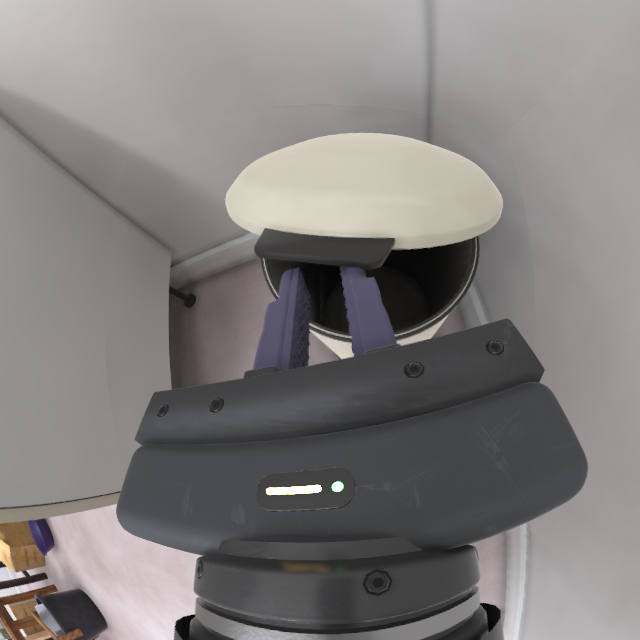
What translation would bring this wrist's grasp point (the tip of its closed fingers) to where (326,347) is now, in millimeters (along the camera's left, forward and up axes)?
(-12, 464, -86)

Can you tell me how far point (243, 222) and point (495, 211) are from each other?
174mm

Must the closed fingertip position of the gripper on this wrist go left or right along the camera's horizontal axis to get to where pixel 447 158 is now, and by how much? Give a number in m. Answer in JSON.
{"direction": "right", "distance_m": 0.097}

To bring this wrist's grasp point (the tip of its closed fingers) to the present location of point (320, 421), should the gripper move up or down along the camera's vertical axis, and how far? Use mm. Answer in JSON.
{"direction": "down", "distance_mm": 45}

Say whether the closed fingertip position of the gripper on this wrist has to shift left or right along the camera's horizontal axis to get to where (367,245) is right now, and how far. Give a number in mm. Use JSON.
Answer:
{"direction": "right", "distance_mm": 22}

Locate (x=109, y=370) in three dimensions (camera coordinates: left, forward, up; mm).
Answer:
(353, 361, -85)

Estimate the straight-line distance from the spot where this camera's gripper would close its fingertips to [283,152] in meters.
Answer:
0.134

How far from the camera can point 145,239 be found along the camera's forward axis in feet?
1.715

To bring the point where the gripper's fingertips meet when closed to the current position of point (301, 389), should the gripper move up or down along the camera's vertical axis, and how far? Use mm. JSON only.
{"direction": "down", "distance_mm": 40}

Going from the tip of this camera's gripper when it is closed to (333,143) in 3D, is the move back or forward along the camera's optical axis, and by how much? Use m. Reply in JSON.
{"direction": "forward", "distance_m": 0.037}

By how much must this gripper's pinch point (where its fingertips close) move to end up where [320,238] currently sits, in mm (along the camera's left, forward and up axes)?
(2, -9, 19)

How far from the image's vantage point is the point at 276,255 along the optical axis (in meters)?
0.137

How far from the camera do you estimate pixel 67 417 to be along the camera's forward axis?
0.831 feet

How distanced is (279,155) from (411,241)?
14.0 centimetres

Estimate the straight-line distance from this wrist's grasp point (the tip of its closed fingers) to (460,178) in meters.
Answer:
0.117

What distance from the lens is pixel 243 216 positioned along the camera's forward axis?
17.0 cm

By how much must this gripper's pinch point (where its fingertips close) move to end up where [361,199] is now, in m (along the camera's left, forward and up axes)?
(-0.020, -0.012, 0.042)

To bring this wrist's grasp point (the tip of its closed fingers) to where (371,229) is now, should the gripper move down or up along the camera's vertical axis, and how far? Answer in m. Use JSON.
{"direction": "up", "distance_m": 0.024}

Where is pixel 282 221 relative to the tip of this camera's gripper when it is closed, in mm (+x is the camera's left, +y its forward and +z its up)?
(24, 1, 33)

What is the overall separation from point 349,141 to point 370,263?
13.5 cm
